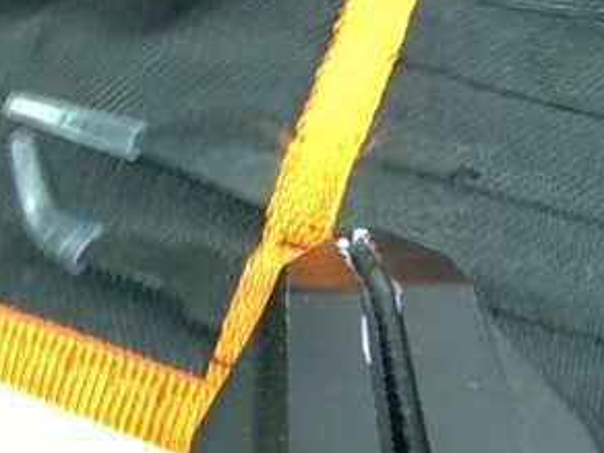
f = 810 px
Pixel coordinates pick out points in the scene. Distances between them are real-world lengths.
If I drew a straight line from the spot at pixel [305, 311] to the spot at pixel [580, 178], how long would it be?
about 0.049 metres
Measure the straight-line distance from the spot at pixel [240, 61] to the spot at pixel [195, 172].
about 0.019 metres
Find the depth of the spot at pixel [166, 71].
about 0.121 metres
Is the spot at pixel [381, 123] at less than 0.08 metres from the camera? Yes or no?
no
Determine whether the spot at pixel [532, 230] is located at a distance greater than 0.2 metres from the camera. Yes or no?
no
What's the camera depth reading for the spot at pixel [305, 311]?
about 0.073 metres
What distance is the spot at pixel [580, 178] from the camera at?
about 0.105 metres
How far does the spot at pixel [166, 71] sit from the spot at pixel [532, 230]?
about 0.058 metres
